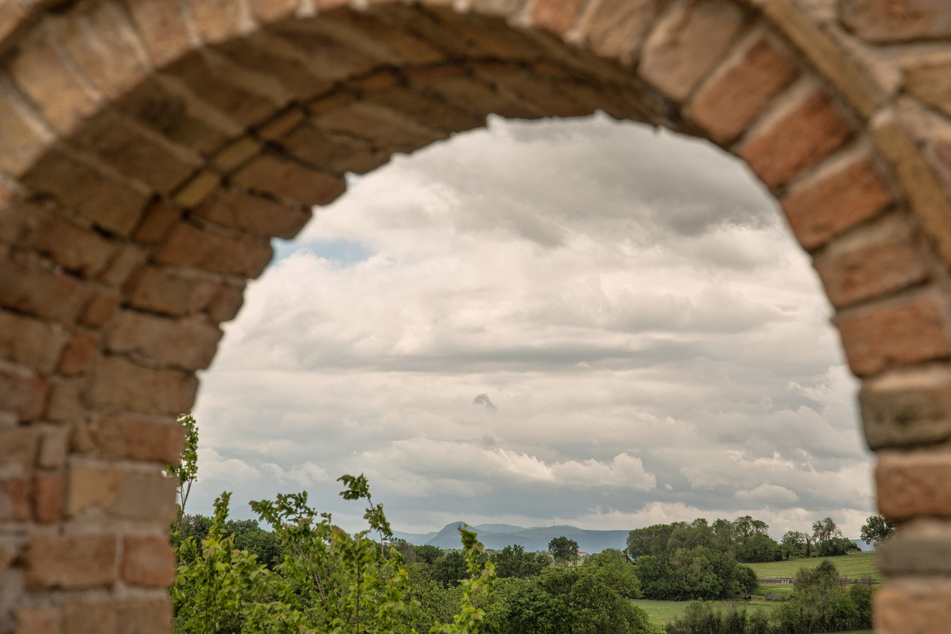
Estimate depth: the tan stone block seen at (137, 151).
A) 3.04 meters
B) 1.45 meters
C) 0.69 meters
B
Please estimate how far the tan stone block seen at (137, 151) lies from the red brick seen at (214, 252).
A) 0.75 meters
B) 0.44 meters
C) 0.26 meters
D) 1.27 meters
C
